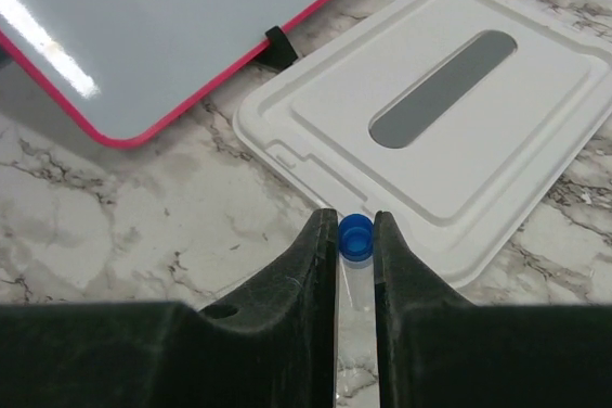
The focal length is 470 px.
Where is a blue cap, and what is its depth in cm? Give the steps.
Location: (356, 225)
Opposite edges: (355, 214), (355, 260)
Span in pixels = 260 - 214 = 46 px
Real span ~ 1.4 cm
Depth = focal length * real span / span in pixels = 470 * 1.4 / 46 = 14.3 cm
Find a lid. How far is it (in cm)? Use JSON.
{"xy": [430, 120], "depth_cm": 34.7}
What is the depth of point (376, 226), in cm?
12.8
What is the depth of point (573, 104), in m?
0.36
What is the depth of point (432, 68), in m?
0.38
